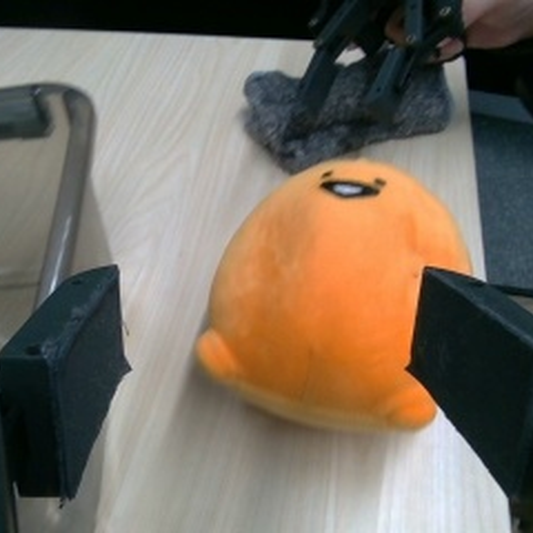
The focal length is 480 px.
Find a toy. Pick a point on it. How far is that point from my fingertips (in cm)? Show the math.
Where the fingertips would meet: at (267, 298), depth ≈ 11.4 cm
Toy: at (334, 294), depth ≈ 20.3 cm
Forward = object depth - fingertip depth = 20.3 - 11.4 = 8.9 cm
Right of the fingertips ≈ 3.6 cm
Down from the fingertips ≈ 0.4 cm
Straight-line distance = √(forward² + right² + down²) = √(8.9² + 3.6² + 0.4²) = 9.6 cm
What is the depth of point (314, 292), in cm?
20.5
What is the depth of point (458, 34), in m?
0.29
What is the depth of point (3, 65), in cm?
55.1
